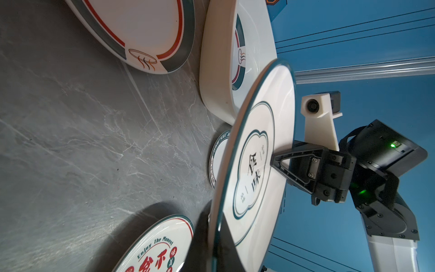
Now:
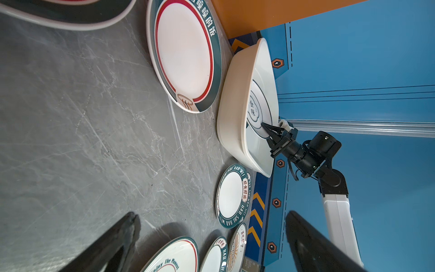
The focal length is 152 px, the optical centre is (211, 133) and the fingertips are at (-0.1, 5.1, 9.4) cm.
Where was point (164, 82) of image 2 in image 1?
[101, 34]
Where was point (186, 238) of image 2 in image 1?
[176, 216]
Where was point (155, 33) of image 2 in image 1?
out of view
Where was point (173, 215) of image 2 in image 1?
[157, 195]
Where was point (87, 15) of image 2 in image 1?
out of view
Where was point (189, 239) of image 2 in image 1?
[180, 216]
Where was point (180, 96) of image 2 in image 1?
[133, 52]
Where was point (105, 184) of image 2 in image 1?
[40, 180]
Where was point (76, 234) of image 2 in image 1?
[12, 245]
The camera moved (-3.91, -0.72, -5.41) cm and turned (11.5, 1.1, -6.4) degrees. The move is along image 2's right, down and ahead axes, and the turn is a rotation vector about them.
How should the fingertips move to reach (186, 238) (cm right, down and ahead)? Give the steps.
Match in image 1: (176, 216)
Lens distortion: small
With the camera's turn undone = (176, 216) rotated by (-11.5, -1.1, 6.4) degrees = (155, 256)
Shift in x = 155 - 186 = -31 px
Pixels from centre = 155 - 211 = -56 px
Depth = (focal length * move right - pixels from centre * move ahead) / shift = (152 * (-3.91) - (-56) * (-5.41)) / (-31) = (-594.32 - 302.96) / (-31) = -897.28 / (-31) = 28.9 cm
Right of the camera ~ -4.8 cm
Down from the camera ~ 18.7 cm
Offset = (right, down, depth) - fingertips = (-4.8, 18.7, 28.9) - (-0.1, 5.1, 9.4) = (-4.7, 13.6, 19.5) cm
Between the fingers? no
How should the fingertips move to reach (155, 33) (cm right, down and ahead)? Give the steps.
Match in image 1: out of view, so can't triangulate
Depth ~ 21.3 cm
Right of the camera ~ -7.9 cm
Down from the camera ~ -13.0 cm
Offset = (right, down, depth) - fingertips = (-7.9, -13.0, 21.3) - (-0.1, 5.1, 9.4) = (-7.8, -18.1, 11.9) cm
Between the fingers? no
